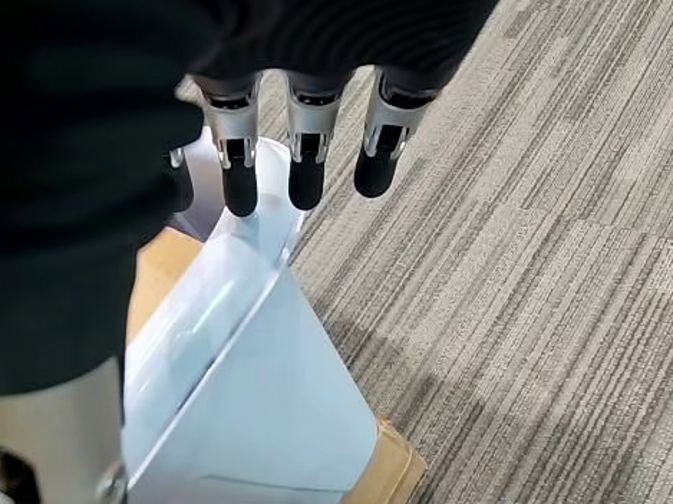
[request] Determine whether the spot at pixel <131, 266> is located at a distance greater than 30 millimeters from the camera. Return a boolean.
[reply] True
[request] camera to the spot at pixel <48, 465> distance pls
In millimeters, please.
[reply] 62 millimeters.
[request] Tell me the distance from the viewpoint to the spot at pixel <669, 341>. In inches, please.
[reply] 20.5 inches.
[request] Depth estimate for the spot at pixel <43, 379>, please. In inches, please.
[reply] 2.2 inches.
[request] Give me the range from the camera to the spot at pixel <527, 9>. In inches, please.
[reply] 37.1 inches.
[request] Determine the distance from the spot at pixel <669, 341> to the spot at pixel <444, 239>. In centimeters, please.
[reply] 28.4 centimeters.
